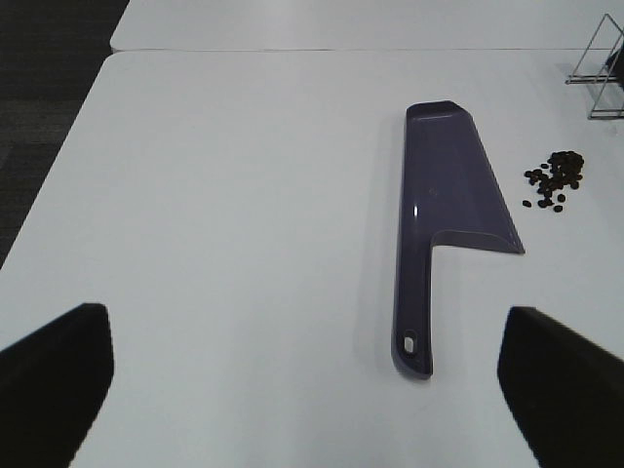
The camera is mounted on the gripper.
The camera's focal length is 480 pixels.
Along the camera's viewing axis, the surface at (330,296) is 42.9 centimeters out.
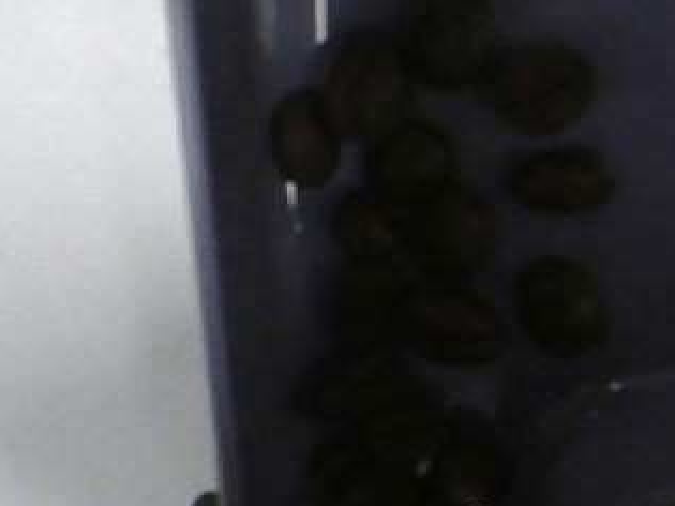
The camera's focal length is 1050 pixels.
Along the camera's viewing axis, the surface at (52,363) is 12.8 centimeters out.
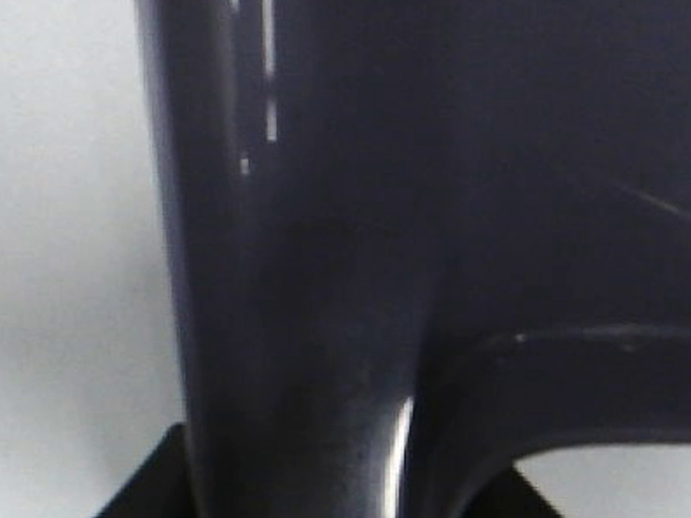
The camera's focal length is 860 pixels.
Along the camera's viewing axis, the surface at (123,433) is 14.0 centimeters out.
